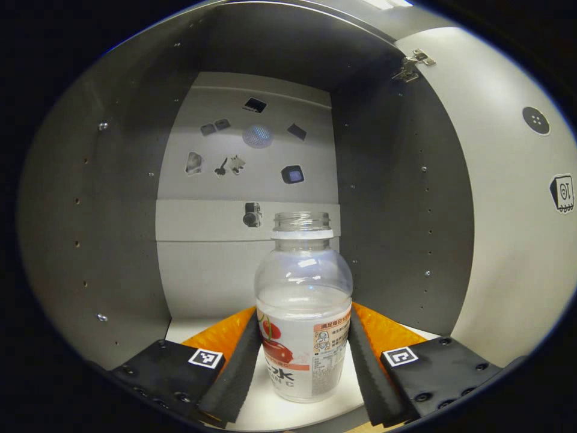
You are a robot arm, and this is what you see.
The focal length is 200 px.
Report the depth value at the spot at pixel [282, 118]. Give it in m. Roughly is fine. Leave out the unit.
0.36

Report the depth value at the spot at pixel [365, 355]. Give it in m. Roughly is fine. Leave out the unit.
0.07

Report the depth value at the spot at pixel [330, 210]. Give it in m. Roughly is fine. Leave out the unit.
0.37

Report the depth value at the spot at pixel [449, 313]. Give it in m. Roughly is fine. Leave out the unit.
0.14

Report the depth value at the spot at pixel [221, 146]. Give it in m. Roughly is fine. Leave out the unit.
0.31

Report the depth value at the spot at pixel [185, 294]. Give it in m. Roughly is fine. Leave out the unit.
0.27

